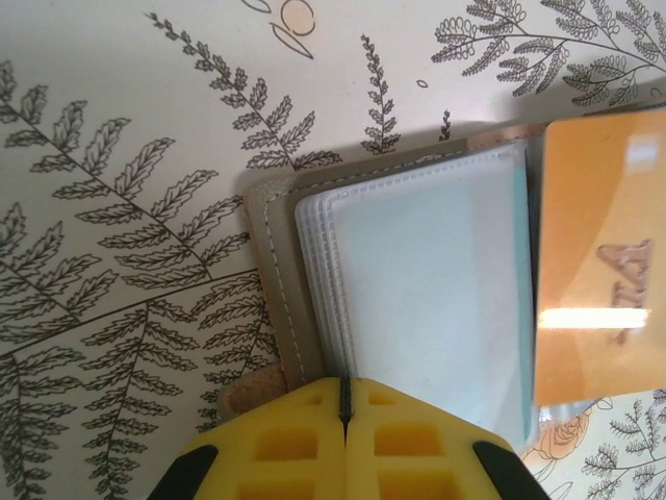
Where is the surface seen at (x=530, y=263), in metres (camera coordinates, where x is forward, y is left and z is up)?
(0.112, -0.054, -0.003)

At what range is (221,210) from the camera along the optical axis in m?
0.082

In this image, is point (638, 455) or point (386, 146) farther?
point (638, 455)

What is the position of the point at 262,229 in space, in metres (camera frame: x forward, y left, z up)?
(0.084, 0.015, 0.004)

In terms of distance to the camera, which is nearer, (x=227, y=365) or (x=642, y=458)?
(x=227, y=365)

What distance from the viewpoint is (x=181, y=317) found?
0.270ft

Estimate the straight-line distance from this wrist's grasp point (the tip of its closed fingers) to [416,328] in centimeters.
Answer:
2.4

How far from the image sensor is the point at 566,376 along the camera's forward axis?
0.121 metres

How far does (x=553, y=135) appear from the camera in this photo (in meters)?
0.102

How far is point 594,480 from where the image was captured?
6.60 inches

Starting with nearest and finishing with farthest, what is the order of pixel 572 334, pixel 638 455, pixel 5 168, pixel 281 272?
1. pixel 5 168
2. pixel 281 272
3. pixel 572 334
4. pixel 638 455

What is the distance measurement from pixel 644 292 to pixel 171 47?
136 millimetres

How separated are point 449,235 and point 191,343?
0.205ft

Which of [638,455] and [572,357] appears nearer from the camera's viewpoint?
[572,357]

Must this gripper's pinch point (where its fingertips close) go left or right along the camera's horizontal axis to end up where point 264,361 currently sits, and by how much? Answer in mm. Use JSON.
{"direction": "left", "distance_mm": 18}

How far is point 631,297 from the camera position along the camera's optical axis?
11.6 cm

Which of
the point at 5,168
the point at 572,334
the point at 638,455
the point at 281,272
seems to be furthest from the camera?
the point at 638,455

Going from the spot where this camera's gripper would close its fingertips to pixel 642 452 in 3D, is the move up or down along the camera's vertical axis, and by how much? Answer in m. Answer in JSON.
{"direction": "down", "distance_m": 0.057}

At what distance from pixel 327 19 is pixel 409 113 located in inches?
1.11

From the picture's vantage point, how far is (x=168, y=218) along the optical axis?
0.078 meters

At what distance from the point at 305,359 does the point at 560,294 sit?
2.95 inches

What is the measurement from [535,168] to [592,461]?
13.3 centimetres

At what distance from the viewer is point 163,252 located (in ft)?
0.259

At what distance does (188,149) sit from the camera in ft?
0.255

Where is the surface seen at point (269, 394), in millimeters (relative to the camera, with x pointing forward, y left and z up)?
(93, 16, -33)

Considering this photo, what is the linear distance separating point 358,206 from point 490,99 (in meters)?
0.054

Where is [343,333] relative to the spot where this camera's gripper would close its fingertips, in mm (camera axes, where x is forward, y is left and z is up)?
(-5, 0, 16)
